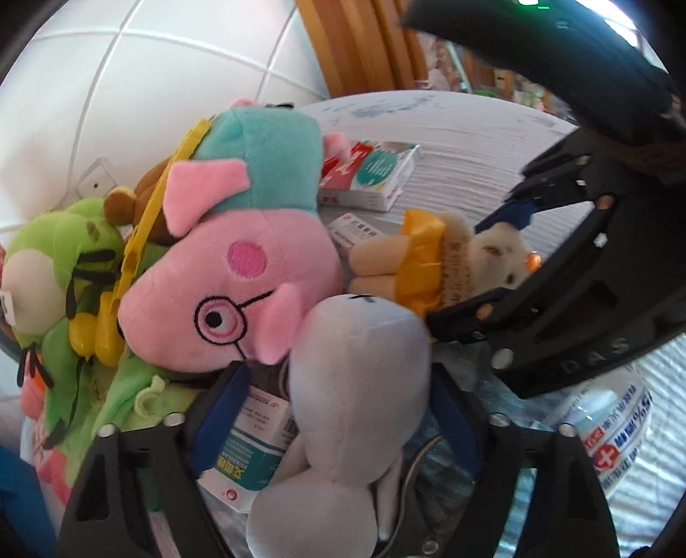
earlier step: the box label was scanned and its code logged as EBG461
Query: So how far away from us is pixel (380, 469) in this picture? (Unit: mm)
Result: 88 millimetres
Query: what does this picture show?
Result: two black grippers working near a pile of plush toys, small boxes and a bottle on a light surface.
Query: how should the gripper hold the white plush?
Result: gently, around its soft body
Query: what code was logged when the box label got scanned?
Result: EBG461
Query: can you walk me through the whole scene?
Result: a bunch of soft toys is piled up on the left, including a pink pig with glasses and some green ones, next to a white tiled wall. small boxes and a clear bottle with a red cross on its label lie among them on a pale, striped surface. black gripper jaws with blue pads reach in from the bottom around a white plush, and another black gripper on the right is at a small tan toy in yellow.
